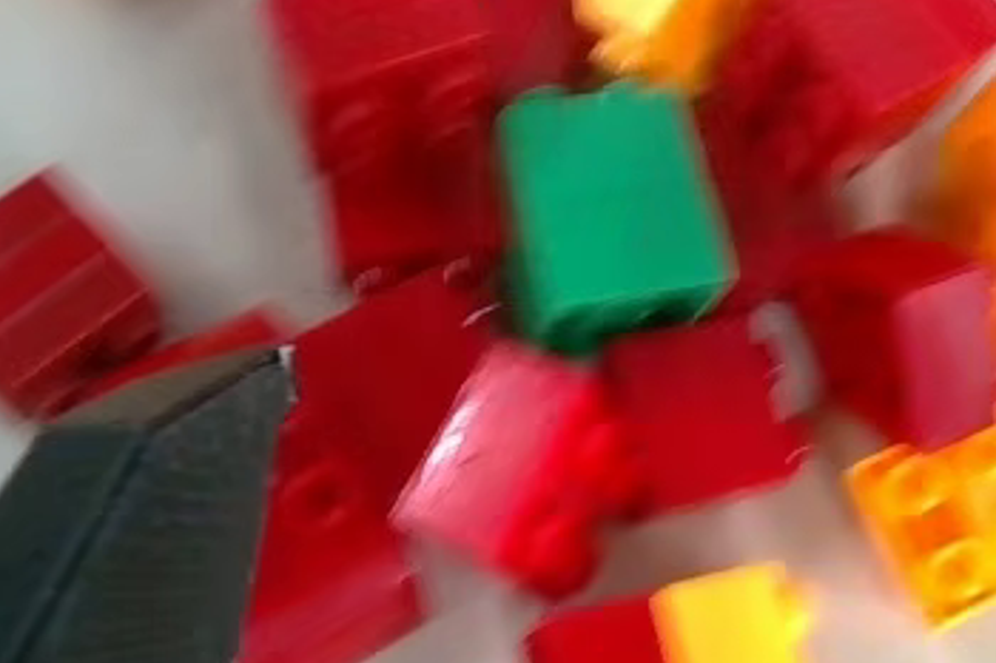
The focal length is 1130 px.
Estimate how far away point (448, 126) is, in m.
0.189
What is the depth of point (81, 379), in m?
0.172
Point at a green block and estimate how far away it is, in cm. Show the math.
Position in the image: (621, 243)
Opposite edges: (566, 93), (636, 324)
Span in pixels = sqrt((636 - 566)**2 + (324 - 93)**2) = 241 px
Actual span ~ 4.0 cm
Depth = focal length * actual span / span in pixels = 1130 * 4.0 / 241 = 18.8 cm
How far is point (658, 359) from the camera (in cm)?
18.0
